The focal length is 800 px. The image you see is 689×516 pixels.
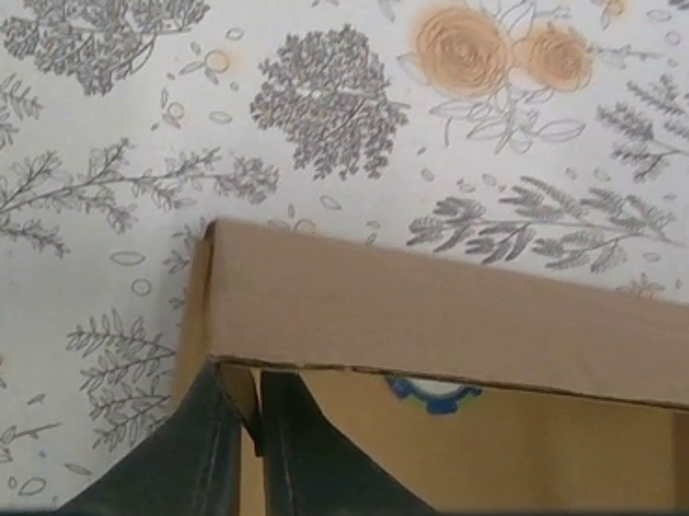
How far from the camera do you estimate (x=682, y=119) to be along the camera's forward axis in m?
0.34

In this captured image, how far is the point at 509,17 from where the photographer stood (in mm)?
334

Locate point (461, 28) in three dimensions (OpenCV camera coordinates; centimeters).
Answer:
(4.6, -9.2, 32.7)

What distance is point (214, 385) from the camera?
12.1 centimetres

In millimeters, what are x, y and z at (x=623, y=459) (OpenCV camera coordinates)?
(99, 73, 296)

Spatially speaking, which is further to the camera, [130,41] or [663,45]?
[663,45]

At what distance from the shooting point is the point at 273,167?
0.29m

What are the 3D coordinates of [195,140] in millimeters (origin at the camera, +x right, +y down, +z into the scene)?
(-55, -43, 289)

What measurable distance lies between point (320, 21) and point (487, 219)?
10.1 cm

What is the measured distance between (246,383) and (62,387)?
0.510 feet

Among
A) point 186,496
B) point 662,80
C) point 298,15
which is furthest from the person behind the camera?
point 662,80

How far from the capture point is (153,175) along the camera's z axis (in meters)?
0.28

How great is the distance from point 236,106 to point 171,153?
0.03 meters

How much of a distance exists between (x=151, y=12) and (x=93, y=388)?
0.14 m

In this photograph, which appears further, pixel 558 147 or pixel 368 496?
pixel 558 147

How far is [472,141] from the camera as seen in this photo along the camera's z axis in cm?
31.6

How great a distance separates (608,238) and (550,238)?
0.94 inches

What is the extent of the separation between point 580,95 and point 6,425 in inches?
9.89

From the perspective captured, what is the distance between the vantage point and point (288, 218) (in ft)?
0.95

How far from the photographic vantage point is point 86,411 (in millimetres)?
257

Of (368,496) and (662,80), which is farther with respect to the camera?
(662,80)

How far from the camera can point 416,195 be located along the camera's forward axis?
0.30 m

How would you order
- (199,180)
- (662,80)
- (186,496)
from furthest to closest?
(662,80), (199,180), (186,496)
